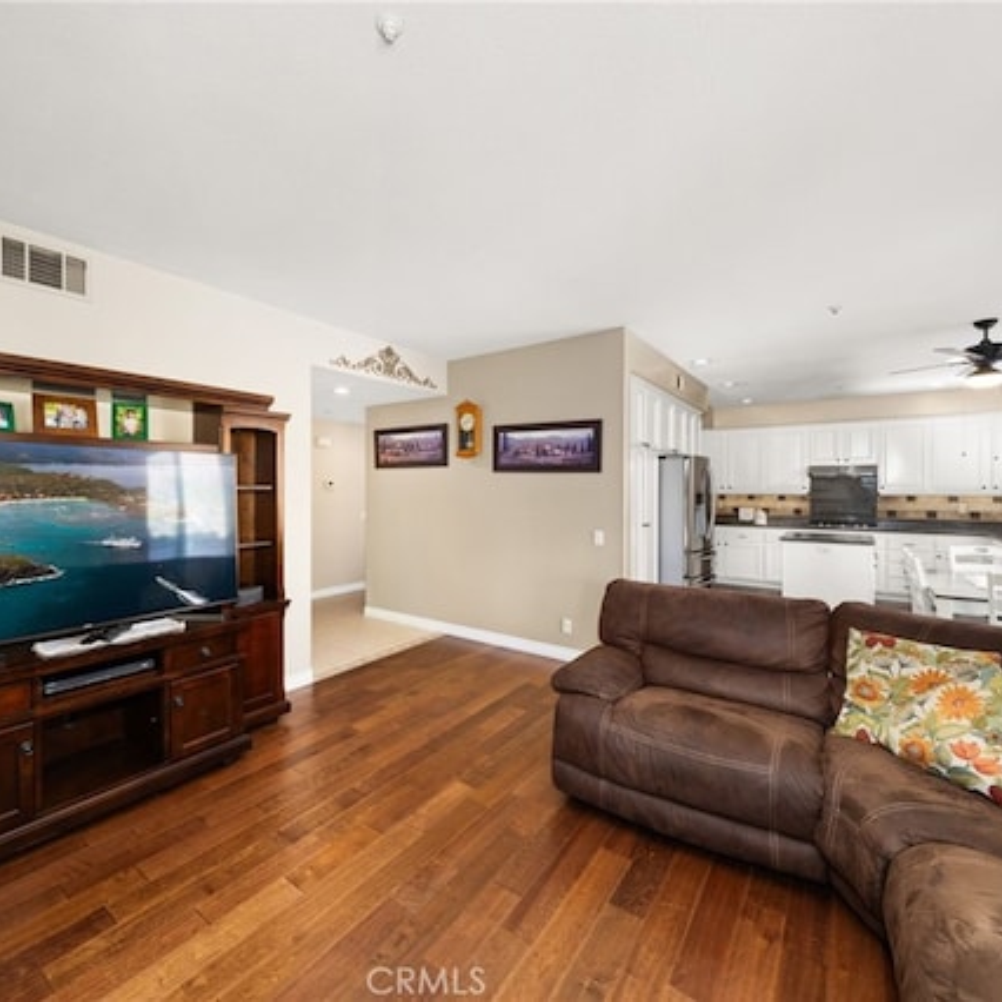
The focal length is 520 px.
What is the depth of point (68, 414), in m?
2.473
